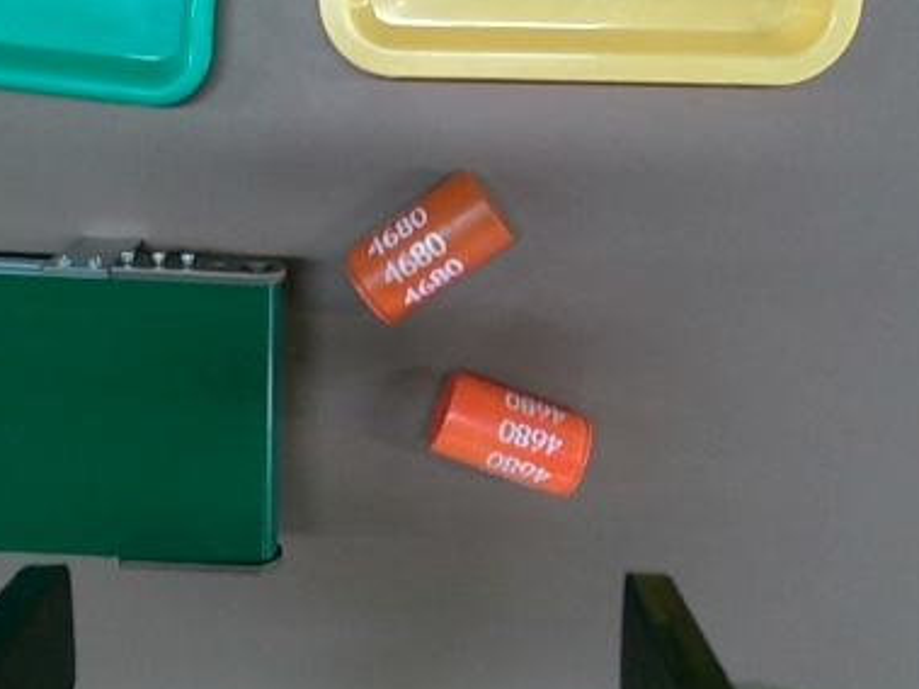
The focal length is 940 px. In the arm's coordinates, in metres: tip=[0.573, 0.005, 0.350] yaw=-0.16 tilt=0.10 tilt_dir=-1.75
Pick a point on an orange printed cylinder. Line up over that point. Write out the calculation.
Orange printed cylinder: pixel (420, 251)
Going straight down, the gripper lands at: (392, 233)
Offset right in the image ≈ 0.015 m
Offset up in the image ≈ -0.009 m
Image right, in the arm's axes = (cos(yaw), sin(yaw)) = (cos(-0.16), sin(-0.16)) = (0.987, -0.159)
Image up, in the arm's axes = (-sin(yaw), cos(yaw)) = (0.159, 0.987)
Move = offset right × image right + offset up × image up = 0.015 × (0.987, -0.159) + (-0.009) × (0.159, 0.987) = (0.013, -0.011) m
New position = tip + move = (0.573, 0.005) + (0.013, -0.011) = (0.586, -0.006) m
Distance to move = √(0.013² + (-0.011)²) = 0.017 m
Lined up to begin with (within 0.02 m)? 0.017 < 0.02, so yes
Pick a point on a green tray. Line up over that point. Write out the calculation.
Green tray: pixel (98, 8)
Going straight down, the gripper lands at: (392, 233)
Offset right in the image ≈ -0.150 m
Offset up in the image ≈ 0.116 m
Image right, in the arm's axes = (cos(yaw), sin(yaw)) = (cos(-0.16), sin(-0.16)) = (0.987, -0.159)
Image up, in the arm's axes = (-sin(yaw), cos(yaw)) = (0.159, 0.987)
Move = offset right × image right + offset up × image up = -0.150 × (0.987, -0.159) + 0.116 × (0.159, 0.987) = (-0.130, 0.138) m
New position = tip + move = (0.573, 0.005) + (-0.130, 0.138) = (0.443, 0.143) m
Distance to move = √((-0.130)² + 0.138²) = 0.190 m
Lined up to begin with (within 0.02 m)? 0.190 ≥ 0.02, so no
